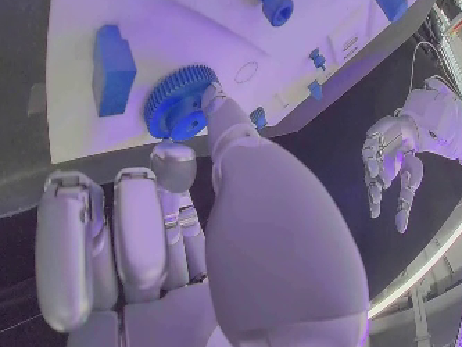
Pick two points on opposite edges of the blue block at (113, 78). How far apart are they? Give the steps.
True size: about 3.1 cm
Endpoints: (112, 115), (116, 26)
Size in pixels = sqrt((116 - 112)^2 + (115 - 26)^2) = 89 px
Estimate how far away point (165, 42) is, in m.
0.089
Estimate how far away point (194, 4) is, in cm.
7.6
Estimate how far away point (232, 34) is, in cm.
11.0
